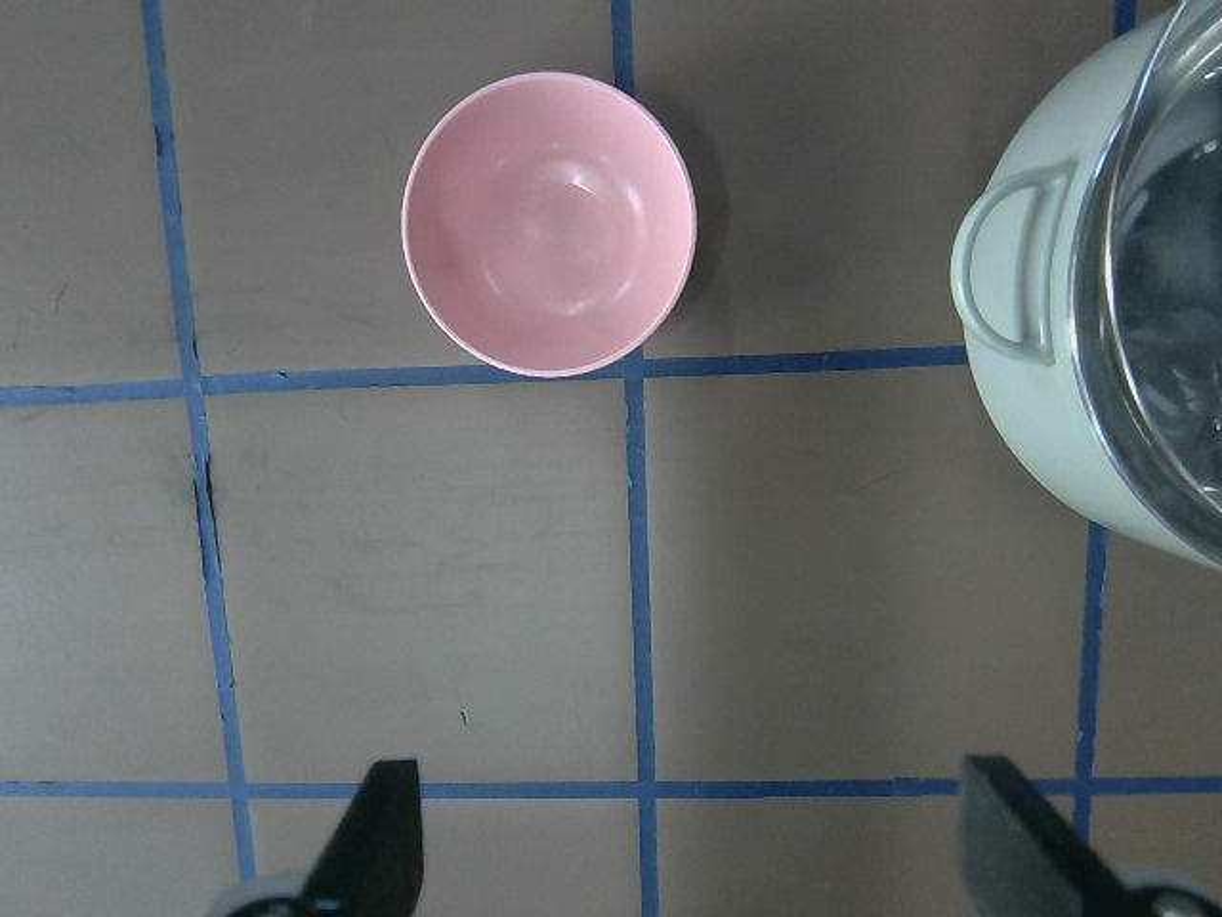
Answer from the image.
In an upside-down mirrored copy of this picture, flipped only top to bottom, which half holds the lid: left or right?
A: right
B: left
Answer: A: right
Poking the lid so it moves toward the image's vertical centre line: left or right side?
A: right
B: left
Answer: A: right
